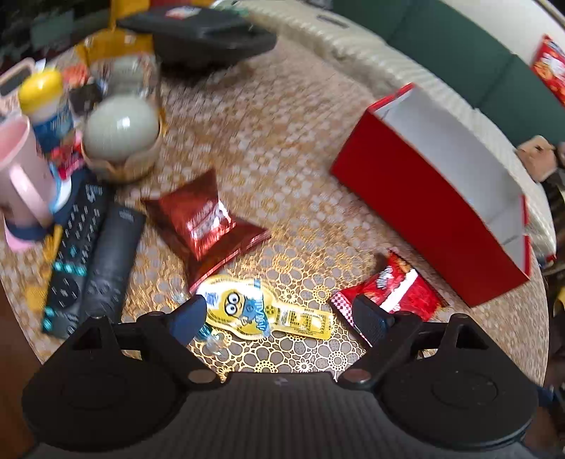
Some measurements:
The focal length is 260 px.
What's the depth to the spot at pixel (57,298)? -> 16.0 centimetres
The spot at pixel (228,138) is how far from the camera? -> 31.9 centimetres
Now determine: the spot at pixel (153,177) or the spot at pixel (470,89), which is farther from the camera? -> The spot at pixel (470,89)
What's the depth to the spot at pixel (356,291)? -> 24.3 centimetres
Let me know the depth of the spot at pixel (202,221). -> 20.7 centimetres
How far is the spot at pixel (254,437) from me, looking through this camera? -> 4.1 centimetres
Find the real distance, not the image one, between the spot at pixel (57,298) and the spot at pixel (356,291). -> 27.5 centimetres
